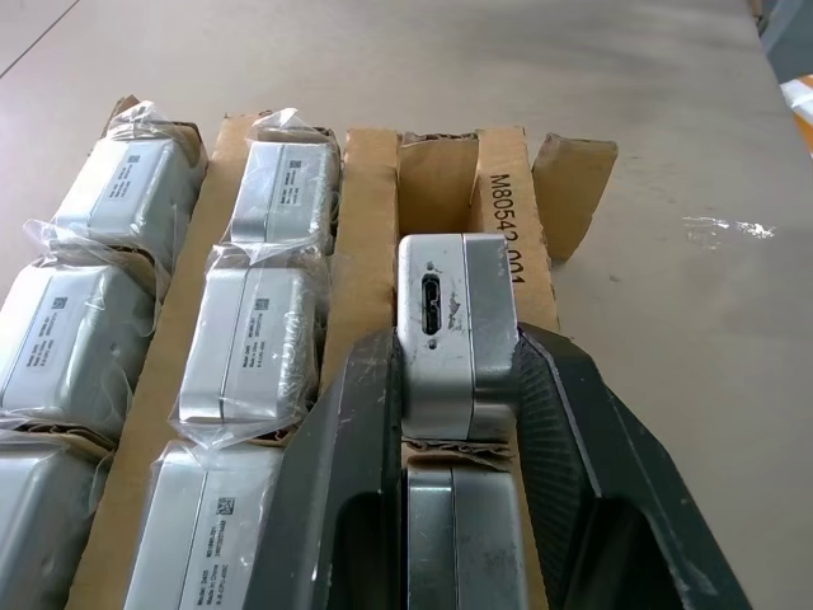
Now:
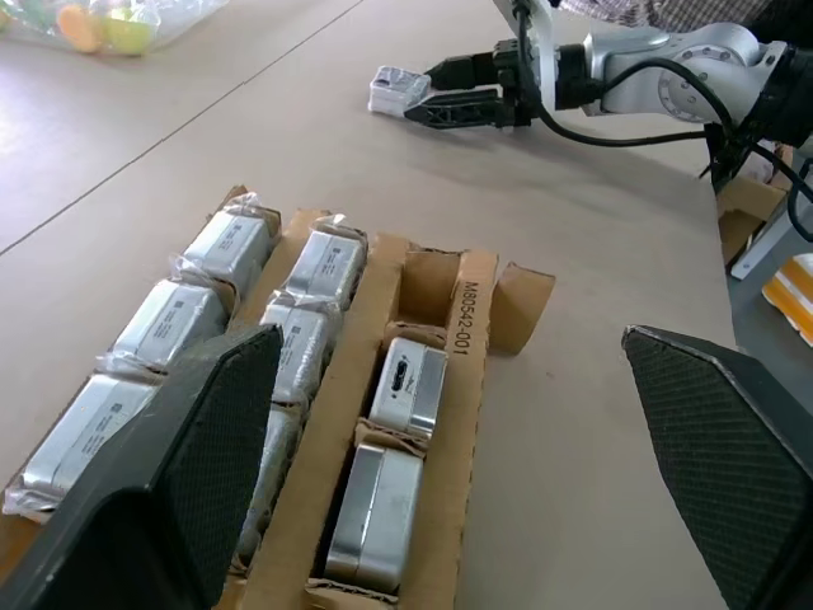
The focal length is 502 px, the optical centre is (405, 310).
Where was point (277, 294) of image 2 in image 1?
[219, 251]
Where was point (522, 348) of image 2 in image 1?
[575, 250]
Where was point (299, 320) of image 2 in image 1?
[263, 287]
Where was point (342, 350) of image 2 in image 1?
[340, 314]
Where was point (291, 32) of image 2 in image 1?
out of view
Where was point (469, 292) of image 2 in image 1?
[500, 190]
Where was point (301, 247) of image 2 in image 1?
[241, 170]
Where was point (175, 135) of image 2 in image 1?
[27, 49]
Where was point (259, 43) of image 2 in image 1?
out of view
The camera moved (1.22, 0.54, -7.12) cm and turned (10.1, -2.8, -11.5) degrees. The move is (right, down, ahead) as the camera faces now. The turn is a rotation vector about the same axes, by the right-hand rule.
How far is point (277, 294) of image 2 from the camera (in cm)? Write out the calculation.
Match in image 1: (219, 251)
Lens distortion: small
Without the rotation = (219, 251) rotated by (-10.1, 2.8, 11.5) degrees = (254, 307)
Disparity in x = 254 - 277 = -23 px
Pixels from centre = 254 - 405 = -151 px
Depth = (focal length * move right - pixels from centre * move ahead) / disparity = (502 * 1.22 - (-151) * (-7.12)) / (-23) = (612.44 - 1075.12) / (-23) = -462.68 / (-23) = 20.1 cm
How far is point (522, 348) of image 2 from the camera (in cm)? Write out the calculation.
Match in image 1: (575, 250)
Lens distortion: small
Without the rotation = (575, 250) rotated by (-10.1, 2.8, 11.5) degrees = (603, 376)
Disparity in x = 603 - 522 = 81 px
Pixels from centre = 603 - 405 = 198 px
Depth = (focal length * move right - pixels from centre * move ahead) / disparity = (502 * 1.22 - 198 * (-7.12)) / 81 = (612.44 - (-1409.76)) / 81 = 2022.2 / 81 = 25.0 cm
